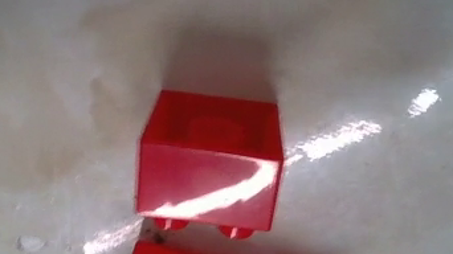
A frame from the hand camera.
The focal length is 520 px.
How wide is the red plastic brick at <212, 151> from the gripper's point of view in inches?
1.2
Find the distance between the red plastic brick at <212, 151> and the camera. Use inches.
4.4
